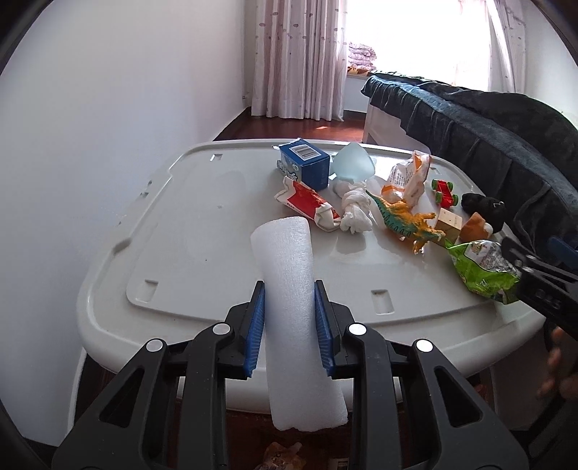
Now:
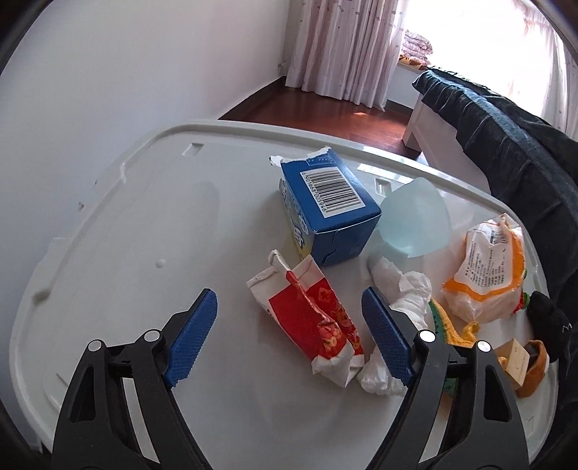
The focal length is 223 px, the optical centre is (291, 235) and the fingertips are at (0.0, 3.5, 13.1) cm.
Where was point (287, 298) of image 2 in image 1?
[295, 196]
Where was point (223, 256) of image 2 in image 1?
[256, 197]
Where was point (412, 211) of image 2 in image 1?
[351, 158]
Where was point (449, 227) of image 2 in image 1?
[372, 160]
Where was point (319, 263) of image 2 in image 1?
[307, 185]
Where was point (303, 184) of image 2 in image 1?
[291, 152]
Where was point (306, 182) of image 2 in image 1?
[292, 151]
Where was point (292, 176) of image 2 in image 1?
[285, 150]
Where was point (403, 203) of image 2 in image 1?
[344, 155]
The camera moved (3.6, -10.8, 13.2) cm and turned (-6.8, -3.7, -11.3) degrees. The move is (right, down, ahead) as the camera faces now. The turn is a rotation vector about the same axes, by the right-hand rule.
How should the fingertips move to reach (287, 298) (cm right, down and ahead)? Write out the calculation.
Match in image 1: (295, 196)
Lens distortion: small
With the camera's turn undone = (295, 196) rotated by (6.8, 3.7, 11.3) degrees = (320, 171)
Shift in y = 171 - 298 = -127 px
Pixels from centre = 171 - 235 = -64 px
Depth = (focal length · move down - pixels from centre · move ahead) / shift = (223 · (-10.8) - (-64) · 13.2) / (-127) = (-2408.4 - (-844.8)) / (-127) = -1563.6 / (-127) = 12.3 cm
Right of the camera = (x - centre x) · depth / focal length = (287 - 291) · 12.3 / 223 = -0.2 cm
Down from the camera = (y - centre y) · depth / focal length = (298 - 235) · 12.3 / 223 = 3.5 cm
From the fingertips = (right, down, depth) - fingertips = (-0.2, 3.5, 12.3) - (0.0, 3.5, 13.1) = (-0.2, 0.0, -0.8) cm
Between the fingers? yes
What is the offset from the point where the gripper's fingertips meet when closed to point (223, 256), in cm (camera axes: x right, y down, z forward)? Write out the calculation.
Match in image 1: (256, 197)
Lens distortion: small
With the camera's turn undone = (256, 197) rotated by (6.8, 3.7, 11.3) degrees = (281, 165)
Shift in y = 165 - 256 = -91 px
Pixels from centre = 165 - 235 = -70 px
Depth = (focal length · move down - pixels from centre · move ahead) / shift = (223 · (-10.8) - (-70) · 13.2) / (-91) = (-2408.4 - (-924)) / (-91) = -1484.4 / (-91) = 16.3 cm
Right of the camera ≈ -5.2 cm
Down from the camera ≈ 1.6 cm
From the fingertips = (right, down, depth) - fingertips = (-5.2, 1.6, 16.3) - (0.0, 3.5, 13.1) = (-5.2, -1.9, 3.2) cm
Between the fingers? no
